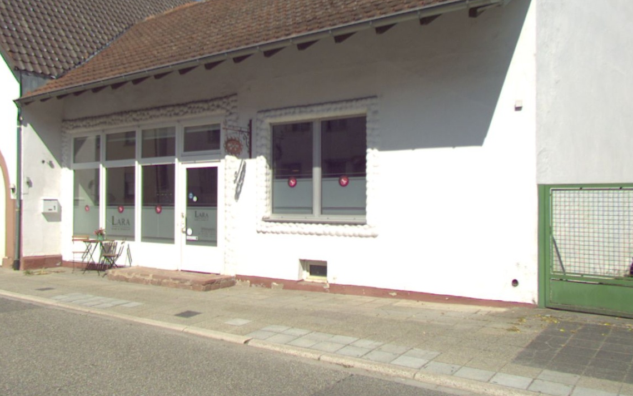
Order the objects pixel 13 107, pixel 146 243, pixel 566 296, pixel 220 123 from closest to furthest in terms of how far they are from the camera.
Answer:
pixel 566 296 → pixel 220 123 → pixel 146 243 → pixel 13 107

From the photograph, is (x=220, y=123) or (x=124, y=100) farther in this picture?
(x=124, y=100)

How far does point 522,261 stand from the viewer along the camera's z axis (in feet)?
25.3

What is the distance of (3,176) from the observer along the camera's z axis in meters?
12.6

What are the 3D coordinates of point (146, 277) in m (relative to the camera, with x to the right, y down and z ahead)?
(-3.20, 1.45, 10.17)

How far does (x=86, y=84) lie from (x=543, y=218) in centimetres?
841

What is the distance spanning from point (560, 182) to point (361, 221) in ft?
9.38

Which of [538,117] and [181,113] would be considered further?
[181,113]

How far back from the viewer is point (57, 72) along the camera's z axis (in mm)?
12958

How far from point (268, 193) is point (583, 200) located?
16.3 ft

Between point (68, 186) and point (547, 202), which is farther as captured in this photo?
point (68, 186)

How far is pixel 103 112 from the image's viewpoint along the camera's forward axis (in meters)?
12.2

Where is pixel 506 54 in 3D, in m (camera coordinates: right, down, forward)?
(2.55, -1.91, 7.86)

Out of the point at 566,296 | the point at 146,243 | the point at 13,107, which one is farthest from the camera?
the point at 13,107

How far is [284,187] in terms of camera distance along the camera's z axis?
9854mm

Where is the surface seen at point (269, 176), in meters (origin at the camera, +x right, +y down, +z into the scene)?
(-0.87, -0.39, 9.96)

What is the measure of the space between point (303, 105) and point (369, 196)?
1940mm

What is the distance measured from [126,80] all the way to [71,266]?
5.05m

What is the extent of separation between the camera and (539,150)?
765cm

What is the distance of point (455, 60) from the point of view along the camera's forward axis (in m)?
8.20

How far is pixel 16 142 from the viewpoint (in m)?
12.2

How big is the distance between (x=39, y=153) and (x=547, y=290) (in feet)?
36.1

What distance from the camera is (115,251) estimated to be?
11923 mm
